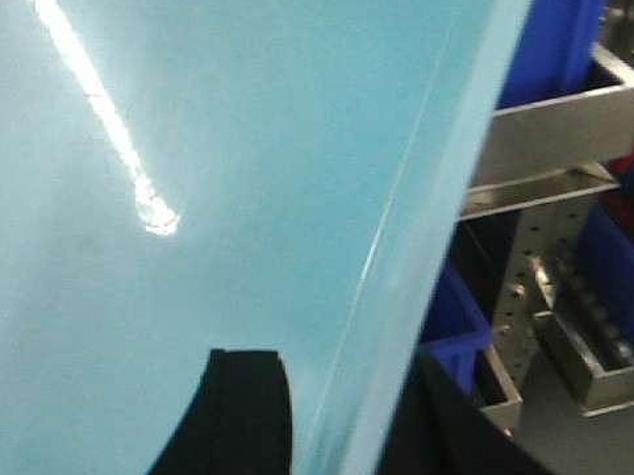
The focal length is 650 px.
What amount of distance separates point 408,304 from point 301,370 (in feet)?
0.32

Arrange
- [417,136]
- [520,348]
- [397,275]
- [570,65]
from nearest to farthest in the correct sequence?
[397,275]
[417,136]
[570,65]
[520,348]

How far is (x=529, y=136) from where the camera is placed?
510 mm

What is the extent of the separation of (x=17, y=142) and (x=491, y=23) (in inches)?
5.52

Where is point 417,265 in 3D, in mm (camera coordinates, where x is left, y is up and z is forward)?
(-17, -5, 107)

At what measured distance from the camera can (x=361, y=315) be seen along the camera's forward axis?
0.579ft

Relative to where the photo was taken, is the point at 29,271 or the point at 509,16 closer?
the point at 509,16

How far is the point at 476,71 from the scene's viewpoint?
117 millimetres

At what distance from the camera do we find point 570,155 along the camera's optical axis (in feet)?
1.75

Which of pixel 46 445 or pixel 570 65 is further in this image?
pixel 570 65

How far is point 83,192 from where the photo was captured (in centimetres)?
19.2

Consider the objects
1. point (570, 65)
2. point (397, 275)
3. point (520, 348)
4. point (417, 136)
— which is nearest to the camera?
point (397, 275)

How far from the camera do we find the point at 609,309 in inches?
36.96

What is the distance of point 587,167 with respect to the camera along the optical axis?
21.80 inches

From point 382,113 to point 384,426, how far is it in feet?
0.38

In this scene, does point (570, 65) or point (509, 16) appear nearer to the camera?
point (509, 16)

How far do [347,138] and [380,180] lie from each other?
1.6 centimetres

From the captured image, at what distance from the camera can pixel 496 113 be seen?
1.593 ft

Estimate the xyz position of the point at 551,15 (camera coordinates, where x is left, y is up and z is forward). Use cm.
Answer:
(-16.8, 16.0, 46.5)

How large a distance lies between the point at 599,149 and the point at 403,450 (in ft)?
1.66

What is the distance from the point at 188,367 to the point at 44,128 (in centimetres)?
8.3

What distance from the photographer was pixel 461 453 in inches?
3.15

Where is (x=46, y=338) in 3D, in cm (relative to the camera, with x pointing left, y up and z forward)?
(8.2, -3.1, 19.9)
